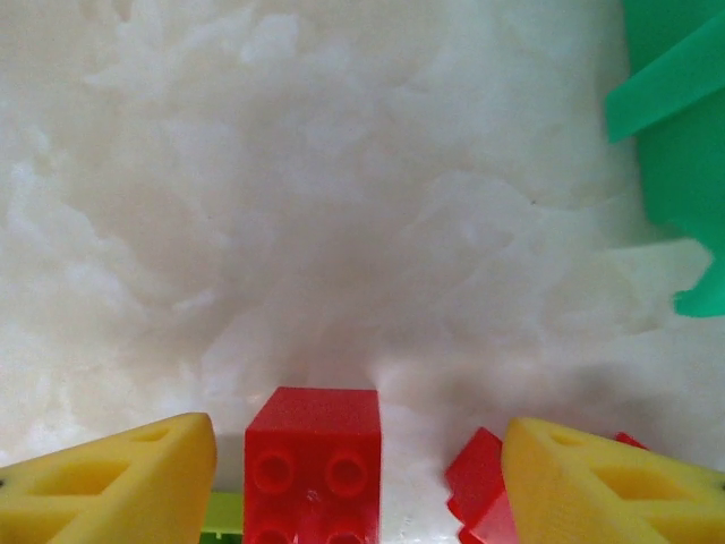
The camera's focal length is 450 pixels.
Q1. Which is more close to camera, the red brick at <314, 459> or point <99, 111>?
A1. red brick at <314, 459>

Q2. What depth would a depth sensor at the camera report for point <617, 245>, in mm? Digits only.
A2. 136

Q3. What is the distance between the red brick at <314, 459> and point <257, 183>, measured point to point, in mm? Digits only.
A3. 83

